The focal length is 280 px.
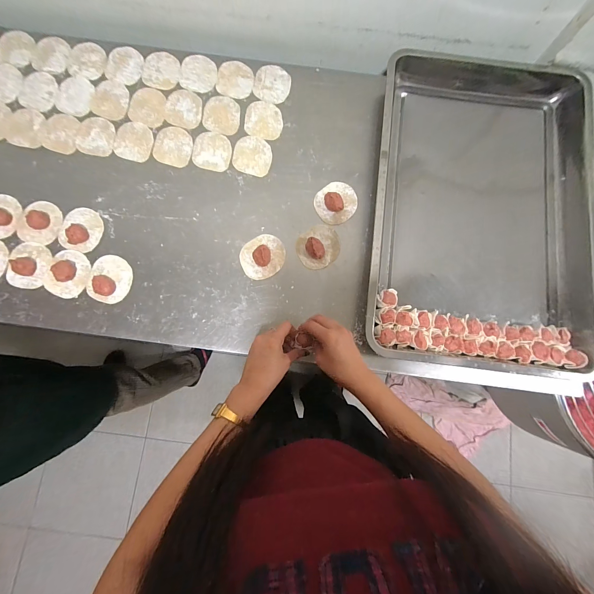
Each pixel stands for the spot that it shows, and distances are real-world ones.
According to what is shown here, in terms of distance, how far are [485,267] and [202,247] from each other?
53.4 cm

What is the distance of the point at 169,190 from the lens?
21.09 inches

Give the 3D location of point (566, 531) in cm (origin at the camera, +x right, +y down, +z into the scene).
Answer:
(106.5, 92.6, 110.0)

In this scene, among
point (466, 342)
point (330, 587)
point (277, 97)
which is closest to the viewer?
point (330, 587)

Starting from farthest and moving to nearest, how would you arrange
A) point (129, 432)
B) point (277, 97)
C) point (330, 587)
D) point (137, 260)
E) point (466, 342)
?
point (129, 432), point (277, 97), point (137, 260), point (466, 342), point (330, 587)

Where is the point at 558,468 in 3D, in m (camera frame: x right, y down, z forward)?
(1.094, 0.719, 1.164)

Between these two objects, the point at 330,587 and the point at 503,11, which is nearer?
the point at 330,587

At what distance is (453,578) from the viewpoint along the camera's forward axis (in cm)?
14.3

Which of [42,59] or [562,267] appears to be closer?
[562,267]

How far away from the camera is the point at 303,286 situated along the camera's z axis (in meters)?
0.51

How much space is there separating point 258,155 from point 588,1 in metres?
0.60

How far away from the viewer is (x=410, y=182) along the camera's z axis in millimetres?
546

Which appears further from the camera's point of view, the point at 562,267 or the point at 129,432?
the point at 129,432

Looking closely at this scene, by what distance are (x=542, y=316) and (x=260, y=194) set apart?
564mm

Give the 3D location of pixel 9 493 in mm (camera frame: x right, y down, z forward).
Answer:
(-1096, 749, 1060)

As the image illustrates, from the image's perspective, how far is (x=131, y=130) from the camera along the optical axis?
550 mm

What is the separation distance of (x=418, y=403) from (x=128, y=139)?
1.33 meters

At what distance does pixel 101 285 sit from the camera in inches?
18.91

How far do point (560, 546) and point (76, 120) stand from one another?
2.05 m

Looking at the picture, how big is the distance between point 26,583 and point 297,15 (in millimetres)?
2172

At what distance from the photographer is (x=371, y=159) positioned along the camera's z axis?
1.819 feet

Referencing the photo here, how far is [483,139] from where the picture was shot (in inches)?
23.11

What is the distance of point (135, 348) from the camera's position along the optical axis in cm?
121.5
